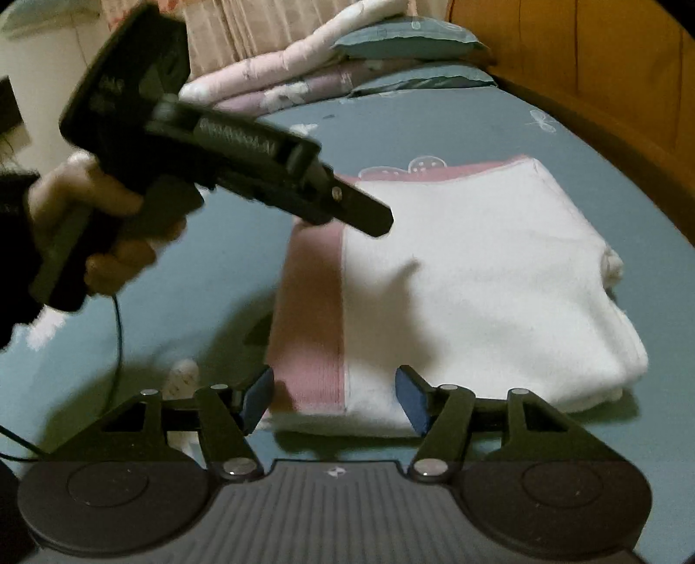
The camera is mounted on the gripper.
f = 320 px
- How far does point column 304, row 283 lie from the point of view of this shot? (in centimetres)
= 19.0
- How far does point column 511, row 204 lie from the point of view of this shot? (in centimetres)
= 19.9
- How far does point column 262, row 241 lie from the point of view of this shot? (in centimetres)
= 32.8
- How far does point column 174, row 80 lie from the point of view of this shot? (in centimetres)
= 13.6
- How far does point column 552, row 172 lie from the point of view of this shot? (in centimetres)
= 31.3
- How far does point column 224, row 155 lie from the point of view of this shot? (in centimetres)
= 10.5
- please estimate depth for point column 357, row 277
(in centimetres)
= 18.3
